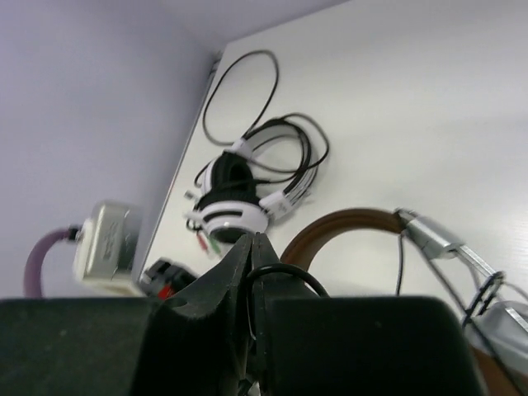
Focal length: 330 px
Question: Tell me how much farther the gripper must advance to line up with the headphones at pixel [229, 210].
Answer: For the fingertips to be even with the headphones at pixel [229, 210], the arm must advance 19 centimetres.

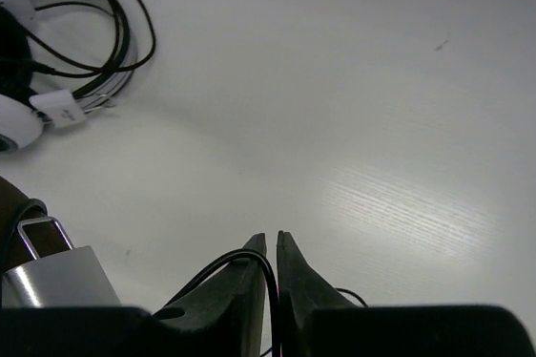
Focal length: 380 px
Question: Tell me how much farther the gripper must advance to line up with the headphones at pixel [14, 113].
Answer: For the fingertips to be even with the headphones at pixel [14, 113], the arm must advance 19 centimetres.

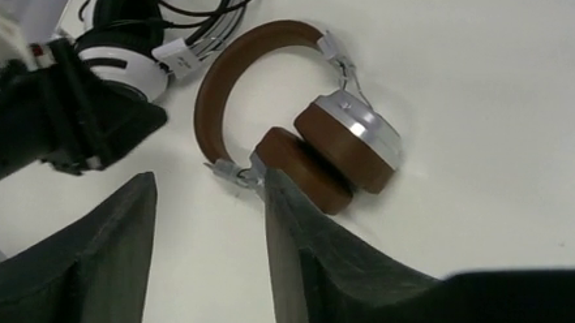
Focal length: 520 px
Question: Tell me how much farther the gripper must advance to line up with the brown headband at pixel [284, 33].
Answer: For the fingertips to be even with the brown headband at pixel [284, 33], the arm must advance 28 centimetres.

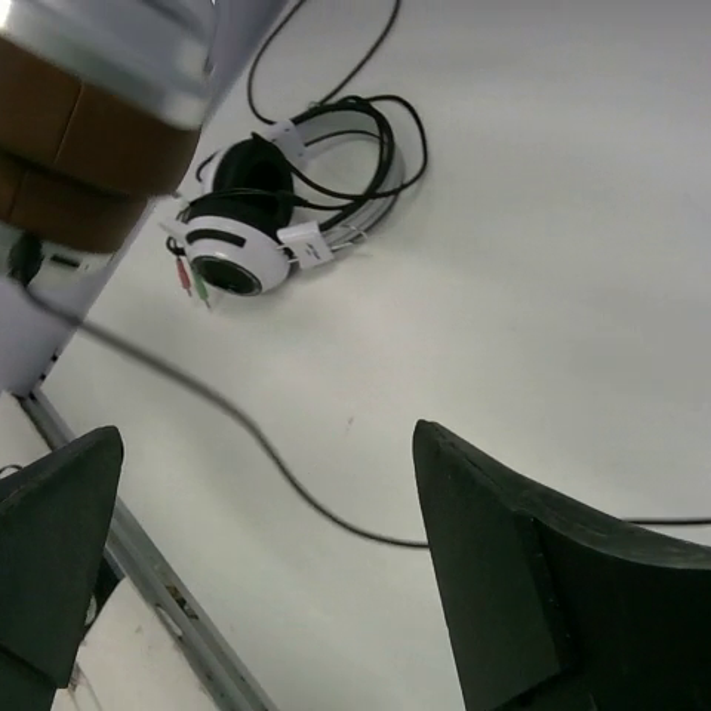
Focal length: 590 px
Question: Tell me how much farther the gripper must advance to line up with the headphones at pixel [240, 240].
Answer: For the fingertips to be even with the headphones at pixel [240, 240], the arm must advance 30 centimetres.

